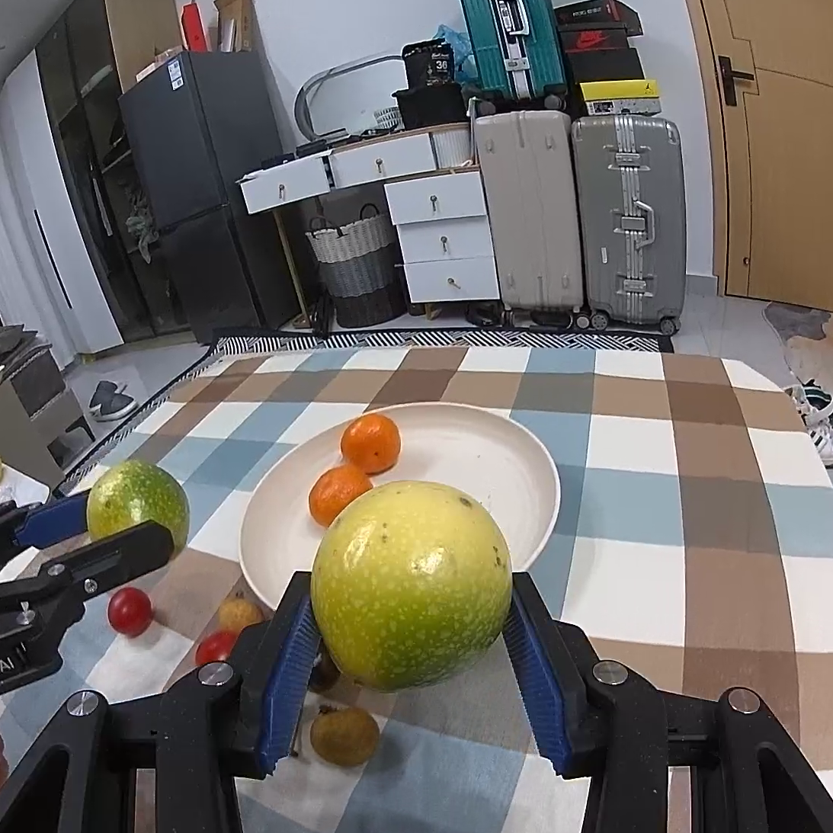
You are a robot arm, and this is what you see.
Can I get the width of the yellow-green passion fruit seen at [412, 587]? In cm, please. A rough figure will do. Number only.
4
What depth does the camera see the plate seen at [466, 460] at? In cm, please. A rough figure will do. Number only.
32
